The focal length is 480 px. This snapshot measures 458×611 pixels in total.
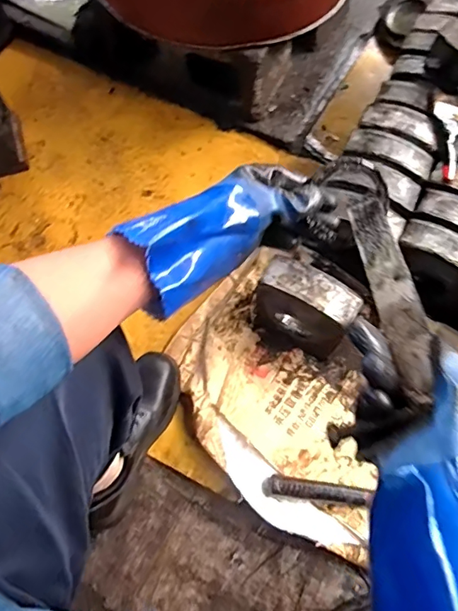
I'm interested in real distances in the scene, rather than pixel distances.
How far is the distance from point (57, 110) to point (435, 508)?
1084mm

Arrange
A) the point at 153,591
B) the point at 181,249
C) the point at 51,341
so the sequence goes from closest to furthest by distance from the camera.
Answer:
the point at 51,341
the point at 181,249
the point at 153,591

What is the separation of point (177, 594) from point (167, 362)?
1.083 ft

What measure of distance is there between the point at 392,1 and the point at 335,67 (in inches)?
9.89

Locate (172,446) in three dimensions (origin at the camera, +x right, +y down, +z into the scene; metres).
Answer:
(-0.088, 0.223, 0.812)

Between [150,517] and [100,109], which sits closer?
[150,517]

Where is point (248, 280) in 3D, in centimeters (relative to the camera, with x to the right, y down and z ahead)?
(3.8, -5.0, 87.9)

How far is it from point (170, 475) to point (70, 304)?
509mm

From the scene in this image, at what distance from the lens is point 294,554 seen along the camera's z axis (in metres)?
0.748

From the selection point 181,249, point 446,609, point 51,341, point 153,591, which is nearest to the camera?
point 446,609

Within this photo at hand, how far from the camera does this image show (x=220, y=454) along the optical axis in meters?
0.763

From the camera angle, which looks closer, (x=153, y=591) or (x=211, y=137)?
(x=153, y=591)

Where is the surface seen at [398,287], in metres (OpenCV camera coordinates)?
(0.150, -0.017, 0.410)

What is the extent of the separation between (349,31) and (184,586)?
3.790 feet

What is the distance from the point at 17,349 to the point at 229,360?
1.697 feet

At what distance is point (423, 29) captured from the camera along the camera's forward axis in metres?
0.867

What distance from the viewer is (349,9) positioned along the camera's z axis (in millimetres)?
1060

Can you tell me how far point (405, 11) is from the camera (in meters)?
1.063

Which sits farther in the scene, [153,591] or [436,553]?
[153,591]

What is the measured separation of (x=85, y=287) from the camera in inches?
14.49

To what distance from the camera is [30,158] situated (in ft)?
3.343

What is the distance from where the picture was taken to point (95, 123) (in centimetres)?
104.4

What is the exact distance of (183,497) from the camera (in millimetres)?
785
